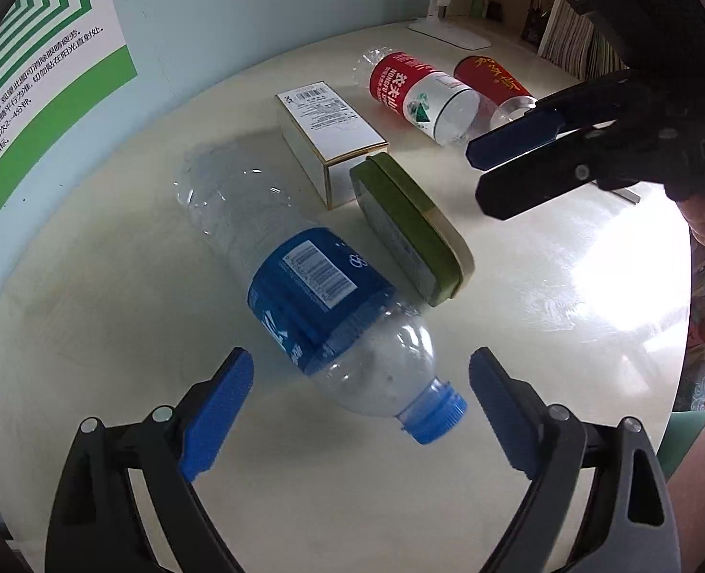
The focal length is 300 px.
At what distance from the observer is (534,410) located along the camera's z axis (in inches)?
2.66

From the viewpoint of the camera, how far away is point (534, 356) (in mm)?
165

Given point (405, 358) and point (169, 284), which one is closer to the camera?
point (405, 358)

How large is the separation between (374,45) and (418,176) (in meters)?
0.317

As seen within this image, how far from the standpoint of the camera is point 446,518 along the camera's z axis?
0.127m

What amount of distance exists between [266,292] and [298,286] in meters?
0.017

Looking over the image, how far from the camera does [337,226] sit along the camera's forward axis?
20.5 centimetres

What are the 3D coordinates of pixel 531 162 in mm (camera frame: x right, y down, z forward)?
(79, -54, 104)

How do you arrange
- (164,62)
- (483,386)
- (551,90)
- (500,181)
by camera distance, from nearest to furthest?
(483,386) < (500,181) < (164,62) < (551,90)

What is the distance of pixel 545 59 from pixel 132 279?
80.3 cm

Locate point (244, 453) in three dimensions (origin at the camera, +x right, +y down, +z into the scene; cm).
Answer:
(-6.4, 9.8, 14.5)

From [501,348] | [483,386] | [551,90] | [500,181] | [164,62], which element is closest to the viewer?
[483,386]

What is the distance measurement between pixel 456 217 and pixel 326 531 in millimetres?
230

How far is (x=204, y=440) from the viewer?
0.229 ft

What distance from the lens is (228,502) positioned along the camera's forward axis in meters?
0.130

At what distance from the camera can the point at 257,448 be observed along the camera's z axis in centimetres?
14.6

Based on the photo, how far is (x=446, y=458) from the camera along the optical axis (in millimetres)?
143

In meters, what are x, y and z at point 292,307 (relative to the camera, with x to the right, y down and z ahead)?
(-0.025, 0.009, 0.124)

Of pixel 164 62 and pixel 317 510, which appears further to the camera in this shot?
pixel 164 62

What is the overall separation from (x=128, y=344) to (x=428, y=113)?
0.295m

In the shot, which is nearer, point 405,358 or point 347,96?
point 405,358

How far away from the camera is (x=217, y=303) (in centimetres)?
18.2

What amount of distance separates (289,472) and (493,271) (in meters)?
0.185
